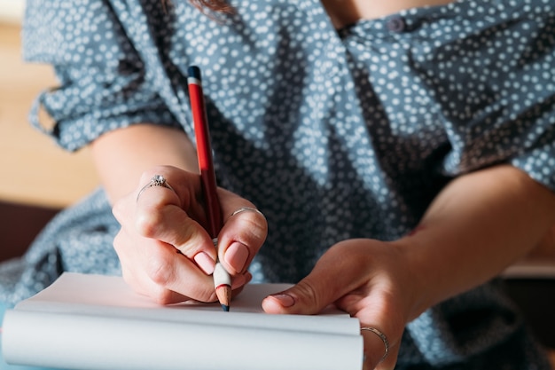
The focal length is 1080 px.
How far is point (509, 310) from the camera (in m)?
0.919
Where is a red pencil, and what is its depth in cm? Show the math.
Pixel: (208, 179)
Endpoints: (192, 66), (226, 310)
Apparent size = √((226 − 192)² + (310 − 66)²) = 246 px
Real size ≈ 15.0 cm
Distance = focal length × real size / apparent size = 1080 × 15.0 / 246 = 65.9 cm
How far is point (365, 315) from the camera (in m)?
0.650
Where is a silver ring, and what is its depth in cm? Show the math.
Pixel: (155, 183)
Endpoints: (136, 194), (167, 181)
Apparent size = √((167 − 136)² + (194 − 181)²) = 34 px
Real size ≈ 1.9 cm
Distance = focal length × real size / apparent size = 1080 × 1.9 / 34 = 60.4 cm
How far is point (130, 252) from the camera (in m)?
0.657
